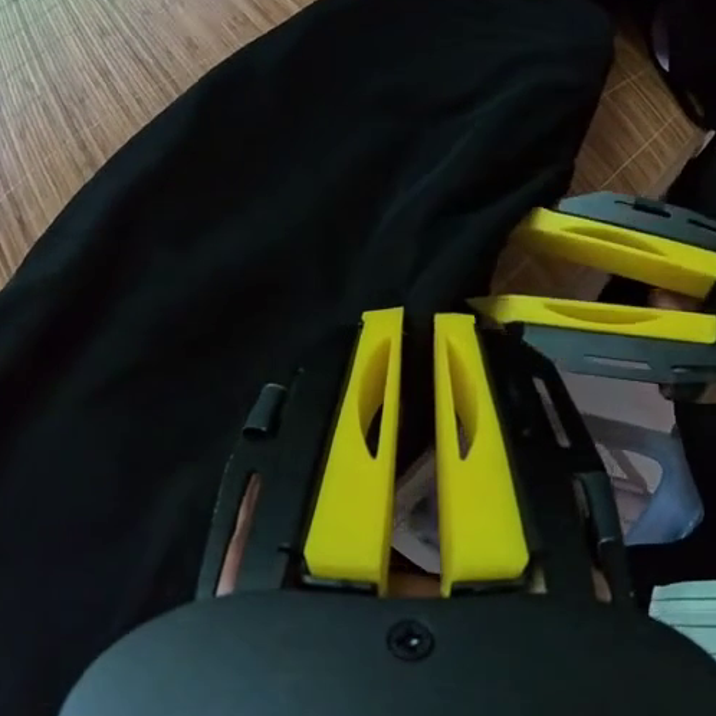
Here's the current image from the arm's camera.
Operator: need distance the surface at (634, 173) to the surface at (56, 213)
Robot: 54.3 cm
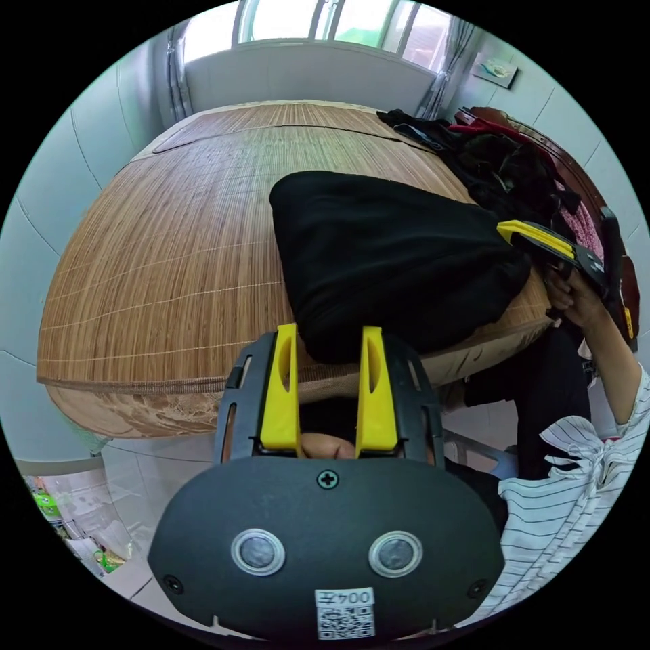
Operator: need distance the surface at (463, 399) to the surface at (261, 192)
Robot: 106.5 cm
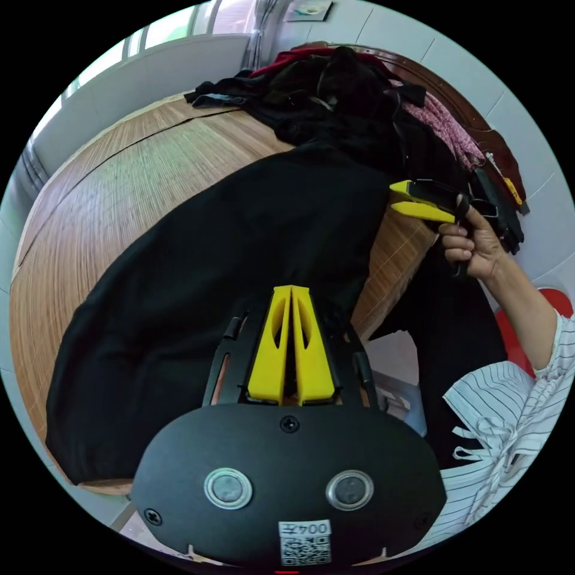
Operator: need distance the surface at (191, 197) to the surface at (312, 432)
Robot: 33.1 cm
